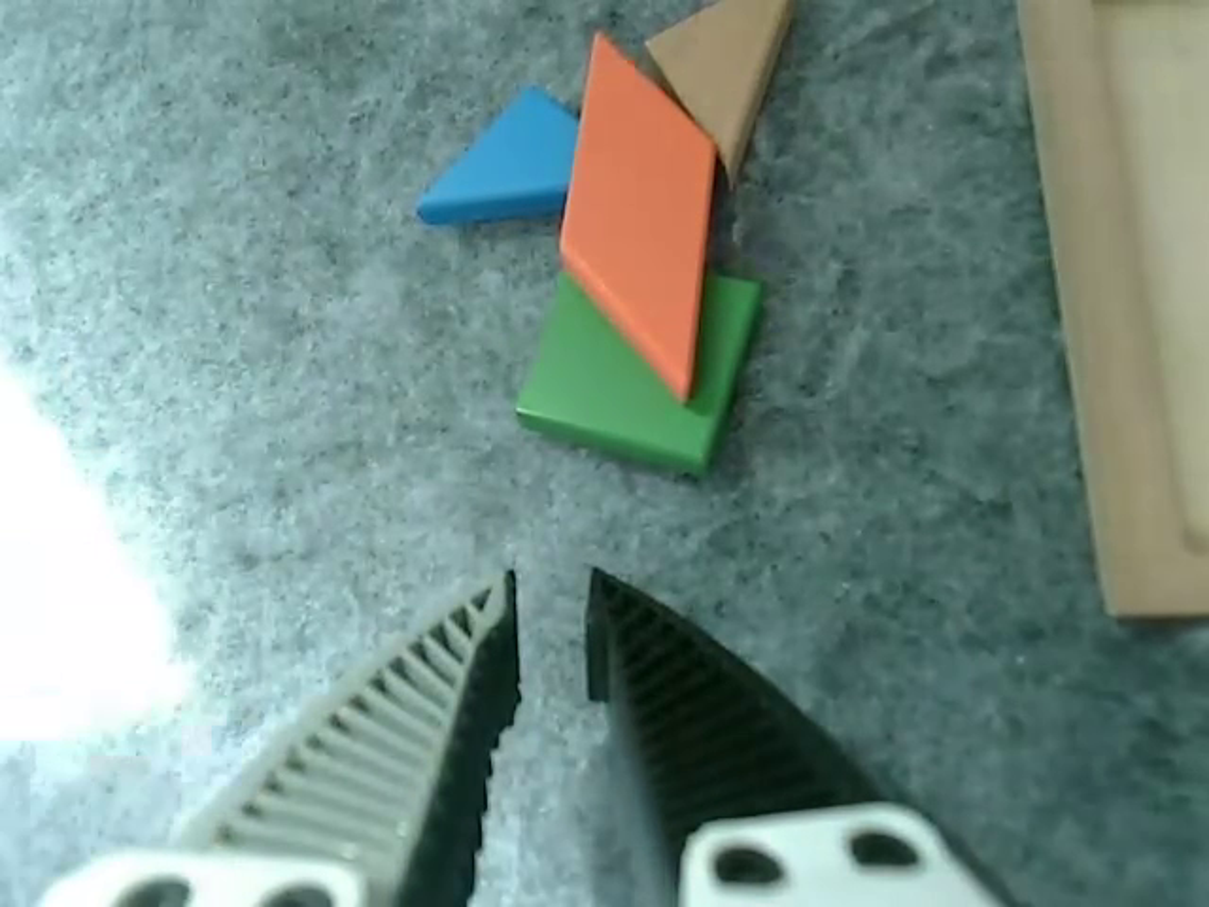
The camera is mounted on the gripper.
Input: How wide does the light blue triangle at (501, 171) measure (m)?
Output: 0.018 metres
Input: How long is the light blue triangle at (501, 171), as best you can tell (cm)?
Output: 2.6 centimetres
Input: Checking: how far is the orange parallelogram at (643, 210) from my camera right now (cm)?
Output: 14.5 centimetres
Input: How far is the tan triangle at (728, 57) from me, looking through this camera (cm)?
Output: 15.1 centimetres
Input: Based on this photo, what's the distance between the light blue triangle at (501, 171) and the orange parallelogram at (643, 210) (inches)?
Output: 1.1 inches
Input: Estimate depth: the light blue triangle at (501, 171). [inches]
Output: 6.0 inches
